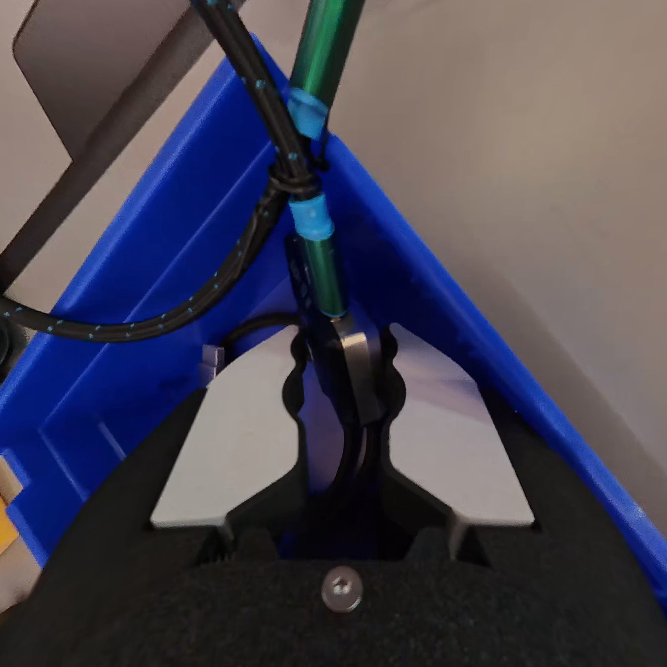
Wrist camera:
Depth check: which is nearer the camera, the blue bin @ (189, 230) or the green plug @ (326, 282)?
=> the green plug
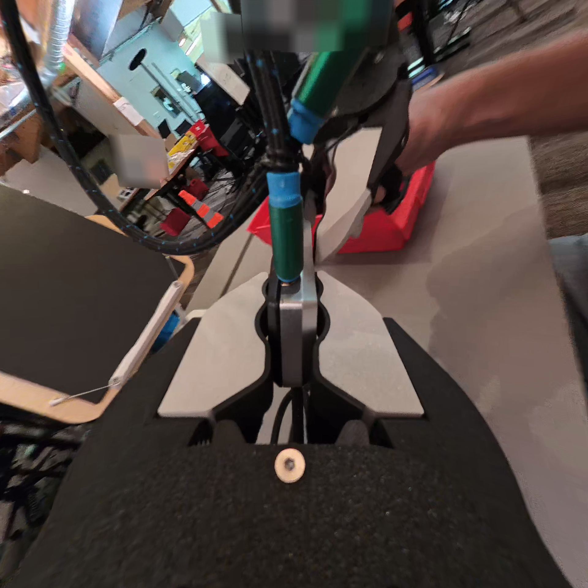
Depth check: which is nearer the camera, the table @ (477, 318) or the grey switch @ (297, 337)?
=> the grey switch
